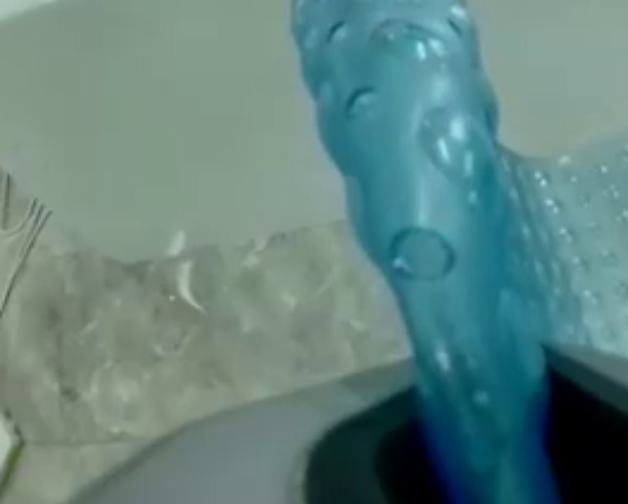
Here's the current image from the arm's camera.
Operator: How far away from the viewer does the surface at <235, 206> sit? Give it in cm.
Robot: 67.8 centimetres.
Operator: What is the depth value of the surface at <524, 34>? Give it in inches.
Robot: 13.7 inches.
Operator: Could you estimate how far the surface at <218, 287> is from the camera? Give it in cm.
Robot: 81.8 centimetres.
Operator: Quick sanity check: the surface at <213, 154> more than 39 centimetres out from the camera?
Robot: Yes.
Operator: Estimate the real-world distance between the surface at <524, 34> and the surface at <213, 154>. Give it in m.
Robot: 0.463 metres.
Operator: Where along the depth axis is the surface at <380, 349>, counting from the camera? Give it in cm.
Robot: 72.0 centimetres.
